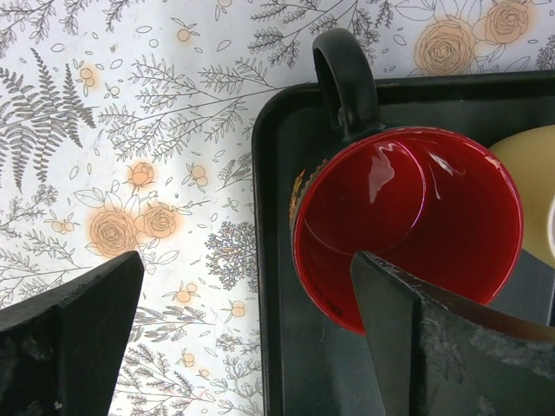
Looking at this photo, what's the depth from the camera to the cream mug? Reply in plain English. The cream mug has a depth from the camera of 0.181m.
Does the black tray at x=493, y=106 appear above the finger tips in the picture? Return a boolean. True.
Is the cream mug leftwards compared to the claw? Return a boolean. False
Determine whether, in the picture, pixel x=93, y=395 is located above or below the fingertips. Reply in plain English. In the picture, pixel x=93, y=395 is below the fingertips.
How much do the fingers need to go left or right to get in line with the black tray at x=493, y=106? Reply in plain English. The arm's lateral step to align the jaws with the black tray is 0.171m to the right.
